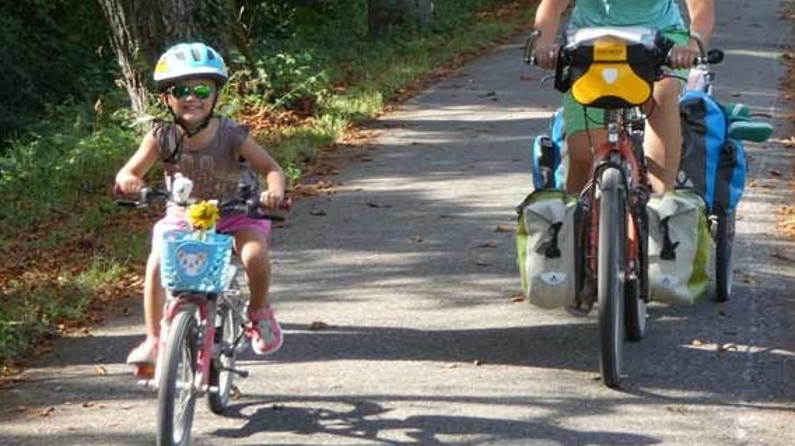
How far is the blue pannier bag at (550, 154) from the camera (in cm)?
686.3
